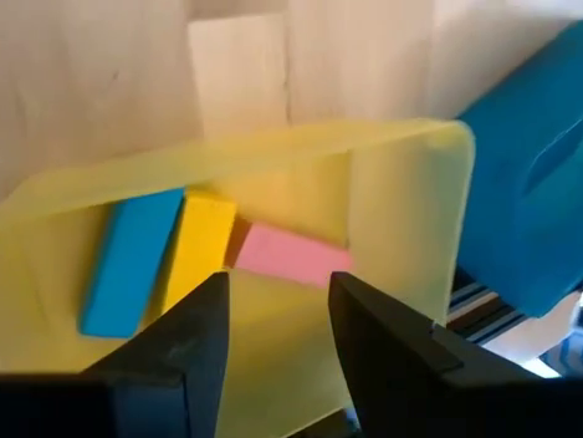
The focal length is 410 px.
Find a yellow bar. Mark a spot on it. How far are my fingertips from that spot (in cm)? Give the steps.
Where the fingertips would meet: at (284, 292), depth ≈ 10.9 cm
Yellow bar: at (195, 260), depth ≈ 18.0 cm
Forward = object depth - fingertip depth = 18.0 - 10.9 = 7.1 cm
Right of the fingertips ≈ -3.3 cm
Down from the fingertips ≈ -0.2 cm
Total distance = √(forward² + right² + down²) = √(7.1² + (-3.3)² + (-0.2)²) = 7.8 cm
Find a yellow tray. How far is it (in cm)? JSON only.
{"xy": [359, 182], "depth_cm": 23.4}
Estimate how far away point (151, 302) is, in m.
0.19
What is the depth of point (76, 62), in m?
0.15
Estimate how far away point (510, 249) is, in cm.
23.4
